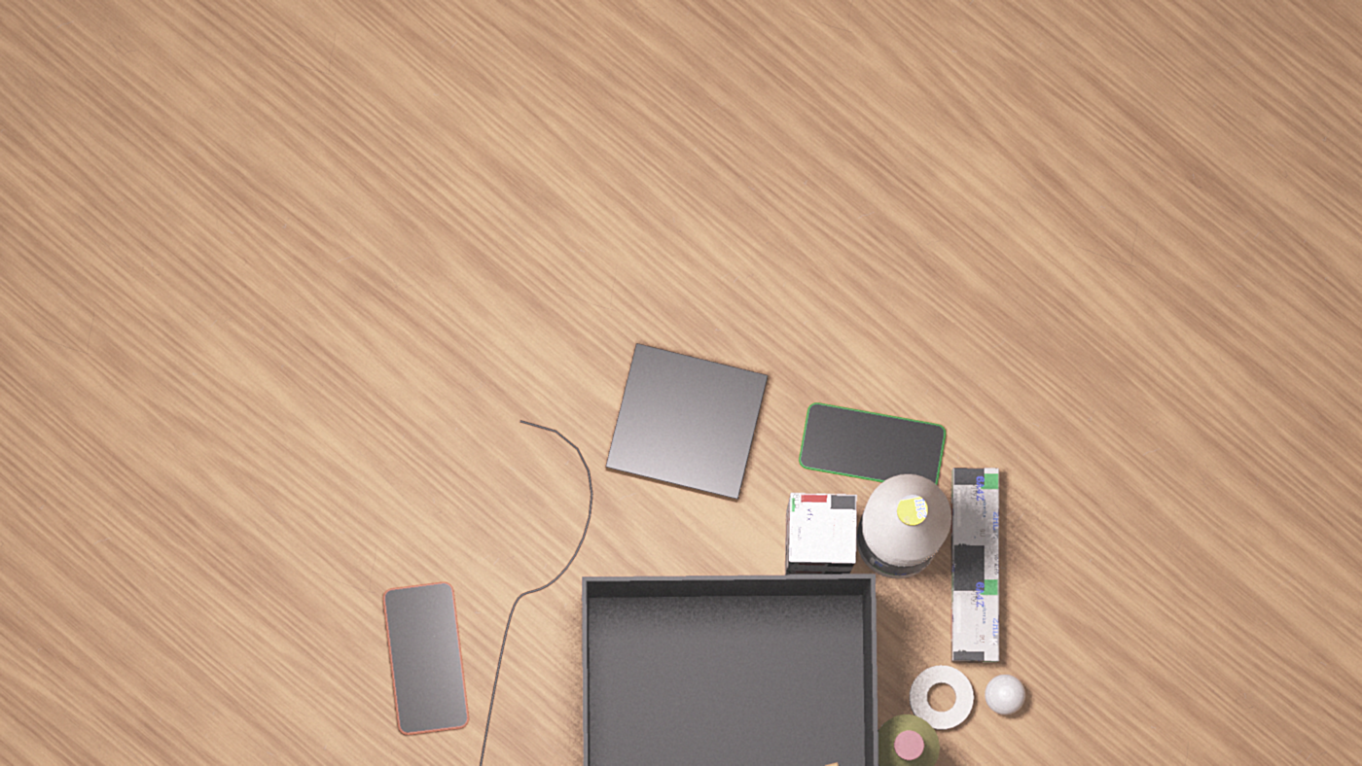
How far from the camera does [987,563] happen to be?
5280mm

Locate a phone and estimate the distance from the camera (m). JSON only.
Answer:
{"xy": [870, 444], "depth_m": 5.323}

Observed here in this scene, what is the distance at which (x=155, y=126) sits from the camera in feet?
17.615

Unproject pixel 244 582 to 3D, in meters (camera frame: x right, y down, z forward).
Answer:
(-0.465, 0.213, 5.310)

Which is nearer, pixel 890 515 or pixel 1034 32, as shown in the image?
pixel 890 515

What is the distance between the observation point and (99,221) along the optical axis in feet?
17.573

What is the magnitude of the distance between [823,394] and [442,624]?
0.476 meters

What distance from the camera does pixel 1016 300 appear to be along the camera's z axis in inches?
210.68

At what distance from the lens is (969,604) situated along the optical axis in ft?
17.307

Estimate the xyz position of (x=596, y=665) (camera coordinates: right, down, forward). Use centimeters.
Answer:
(-8.9, 30.0, 529.8)

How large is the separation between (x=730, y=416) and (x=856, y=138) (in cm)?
33.8

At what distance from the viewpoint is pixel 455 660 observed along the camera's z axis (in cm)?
529.3

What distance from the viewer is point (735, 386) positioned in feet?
17.380

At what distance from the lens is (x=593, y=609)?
5305 mm

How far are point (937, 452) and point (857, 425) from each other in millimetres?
90

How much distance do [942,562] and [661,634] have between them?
12.19 inches
